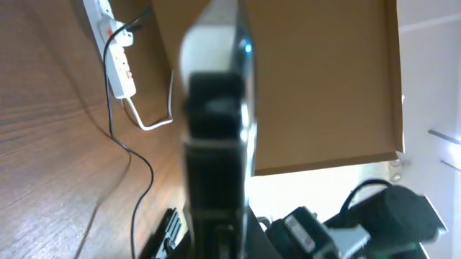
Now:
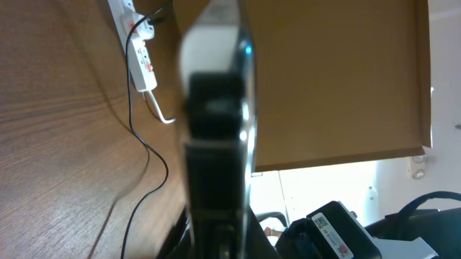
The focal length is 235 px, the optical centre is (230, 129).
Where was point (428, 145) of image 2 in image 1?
[400, 150]
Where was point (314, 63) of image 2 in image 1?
[293, 71]
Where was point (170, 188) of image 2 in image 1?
[149, 195]
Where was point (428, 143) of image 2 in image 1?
[400, 148]
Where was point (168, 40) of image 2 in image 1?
[149, 47]
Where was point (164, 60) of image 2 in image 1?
[145, 66]
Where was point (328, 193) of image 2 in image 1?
[311, 197]
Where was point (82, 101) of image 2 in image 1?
[54, 108]
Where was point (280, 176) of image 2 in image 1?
[265, 181]
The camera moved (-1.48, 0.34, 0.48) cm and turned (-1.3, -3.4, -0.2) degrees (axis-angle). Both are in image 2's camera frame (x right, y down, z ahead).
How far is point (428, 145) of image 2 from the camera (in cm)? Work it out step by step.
Same point in image 1: (400, 150)
Lens distortion: small
With the camera's turn undone = (400, 150) rotated by (1.3, 3.4, 0.2) degrees = (422, 146)
Parallax in x = 422 − 428 = -6 px, too small to triangulate
Estimated depth ≈ 73.5 cm
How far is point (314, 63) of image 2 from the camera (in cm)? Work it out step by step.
Same point in image 1: (293, 71)
Lens distortion: small
With the camera's turn undone = (293, 71) rotated by (1.3, 3.4, 0.2) degrees = (309, 64)
Parallax in x = 309 − 314 = -5 px, too small to triangulate
Estimated depth ≈ 76.0 cm
